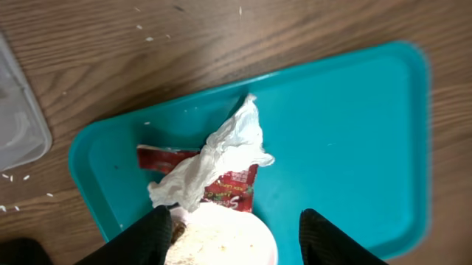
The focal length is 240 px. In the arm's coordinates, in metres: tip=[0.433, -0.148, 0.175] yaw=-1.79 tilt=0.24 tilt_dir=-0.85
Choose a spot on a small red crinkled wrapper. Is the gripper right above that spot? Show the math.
Small red crinkled wrapper: at (230, 191)
Going straight down, the gripper lands at: (213, 122)
Gap right in the image ≈ 0.017 m
Gap up in the image ≈ -0.076 m
Image right, in the arm's axes = (cos(yaw), sin(yaw)) = (cos(-1.79), sin(-1.79)) = (-0.217, -0.976)
Image up, in the arm's axes = (-sin(yaw), cos(yaw)) = (0.976, -0.217)
Move = gap right × image right + gap up × image up = 0.017 × (-0.217, -0.976) + (-0.076) × (0.976, -0.217) = (-0.078, 0.000) m
Goal = tip + move = (0.433, -0.148) + (-0.078, 0.000) = (0.355, -0.148) m
Length of the move = √((-0.078)² + 0.000²) = 0.078 m
Lined up (within 0.02 m)? 0.078 ≥ 0.02, so no
